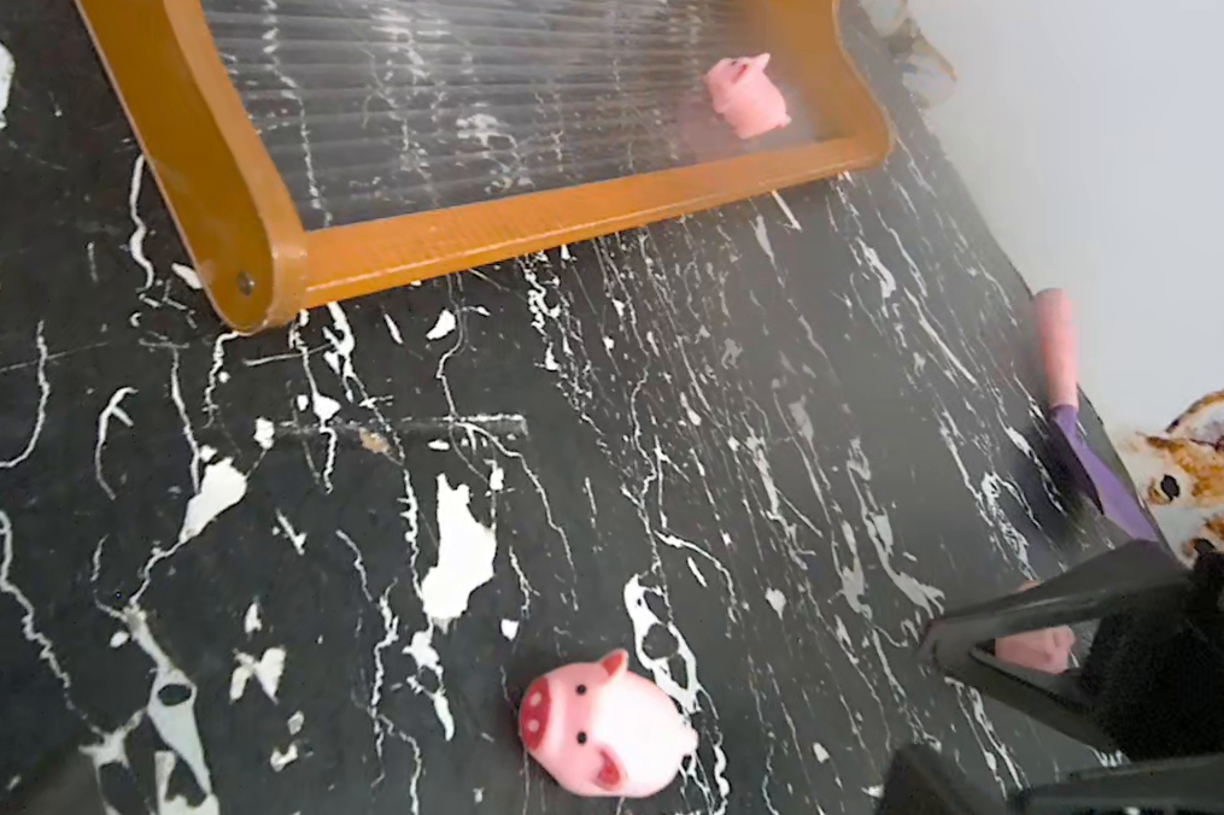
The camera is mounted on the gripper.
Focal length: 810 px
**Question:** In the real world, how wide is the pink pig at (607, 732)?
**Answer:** 4.2cm.

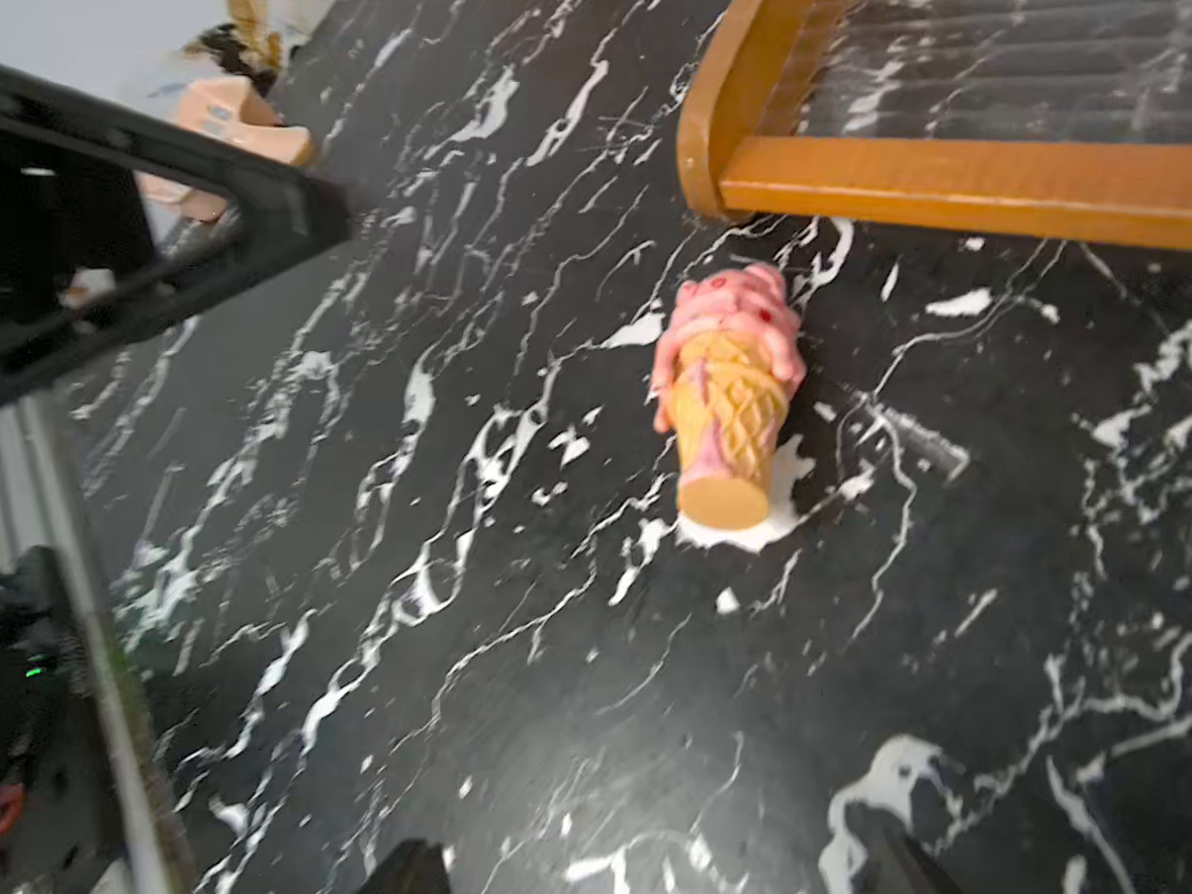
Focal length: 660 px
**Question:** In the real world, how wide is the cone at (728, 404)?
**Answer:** 2.6cm.

